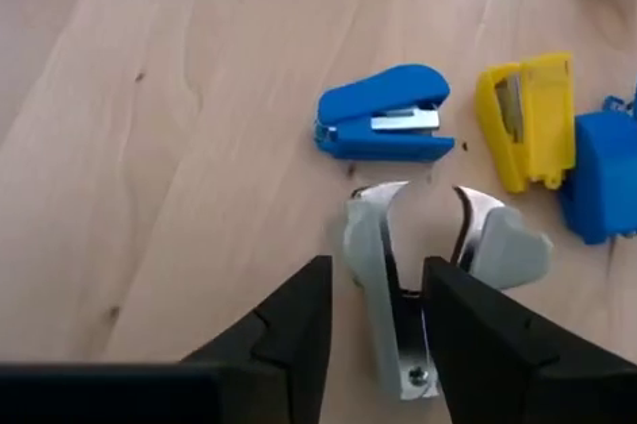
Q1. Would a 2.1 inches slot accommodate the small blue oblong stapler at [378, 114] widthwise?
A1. yes

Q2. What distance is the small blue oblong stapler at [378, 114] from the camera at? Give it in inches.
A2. 4.8 inches

